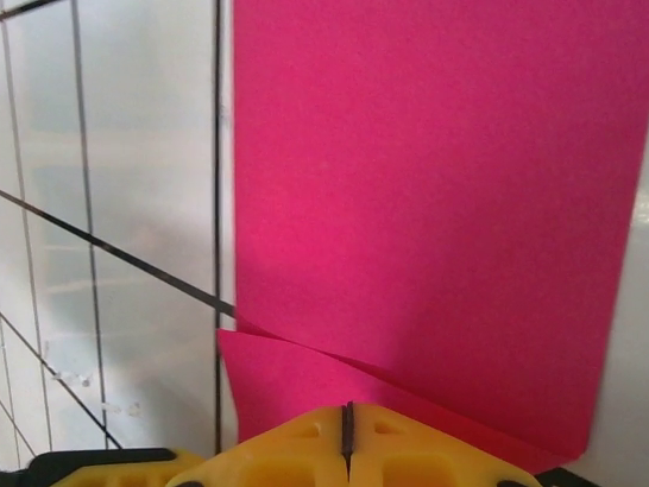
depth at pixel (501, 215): 79 millimeters.
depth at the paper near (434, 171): 87 millimeters.
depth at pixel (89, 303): 226 millimeters.
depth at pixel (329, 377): 114 millimeters.
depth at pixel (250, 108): 122 millimeters.
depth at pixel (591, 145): 68 millimeters.
